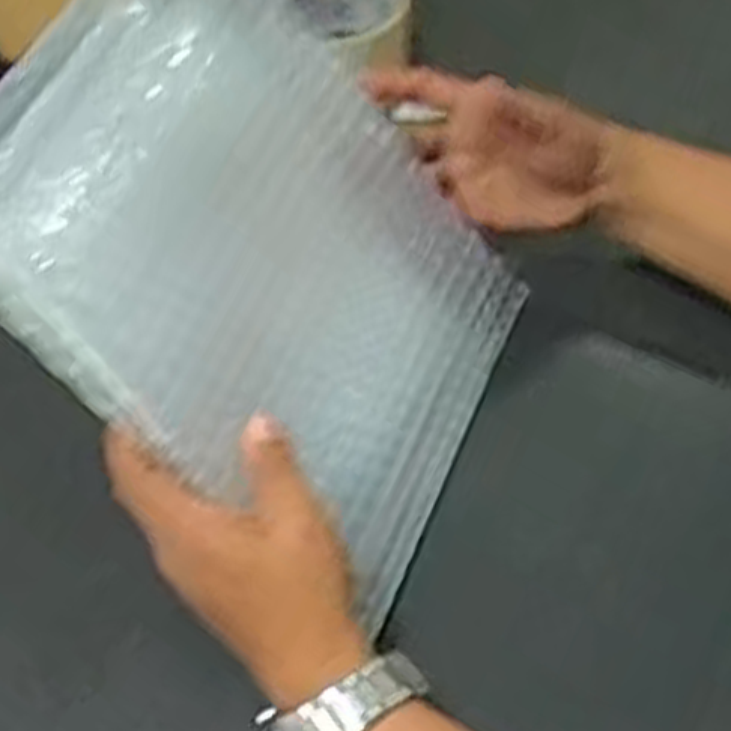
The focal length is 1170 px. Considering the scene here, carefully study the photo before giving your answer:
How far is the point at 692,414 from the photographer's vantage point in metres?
0.602

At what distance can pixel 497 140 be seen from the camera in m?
0.590

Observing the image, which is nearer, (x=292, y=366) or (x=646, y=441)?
(x=292, y=366)

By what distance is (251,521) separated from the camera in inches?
17.88

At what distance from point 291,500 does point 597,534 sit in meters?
0.214

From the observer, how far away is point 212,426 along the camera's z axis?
0.453m

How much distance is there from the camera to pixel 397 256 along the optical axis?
22.61 inches

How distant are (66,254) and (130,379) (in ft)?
0.168

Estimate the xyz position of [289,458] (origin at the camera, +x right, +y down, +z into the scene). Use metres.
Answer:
(-0.031, 0.037, 0.476)

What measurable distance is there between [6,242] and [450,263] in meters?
0.268

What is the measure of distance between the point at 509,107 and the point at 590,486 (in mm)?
199

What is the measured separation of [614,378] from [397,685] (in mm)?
230

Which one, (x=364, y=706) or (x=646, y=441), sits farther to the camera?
(x=646, y=441)

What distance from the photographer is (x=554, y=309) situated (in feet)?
2.061

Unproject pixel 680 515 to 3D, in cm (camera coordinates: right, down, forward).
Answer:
(16.0, 7.6, 59.9)

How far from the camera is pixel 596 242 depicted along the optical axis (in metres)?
0.620

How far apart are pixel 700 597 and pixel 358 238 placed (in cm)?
24.9

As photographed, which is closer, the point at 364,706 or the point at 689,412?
the point at 364,706

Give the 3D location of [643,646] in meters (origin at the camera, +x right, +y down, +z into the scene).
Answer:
(0.141, 0.142, 0.598)

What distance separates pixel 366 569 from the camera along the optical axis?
20.20 inches

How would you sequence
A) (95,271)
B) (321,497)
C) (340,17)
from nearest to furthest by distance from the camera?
(95,271) < (321,497) < (340,17)

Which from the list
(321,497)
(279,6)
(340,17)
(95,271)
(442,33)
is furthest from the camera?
(442,33)

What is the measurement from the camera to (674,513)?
600 millimetres
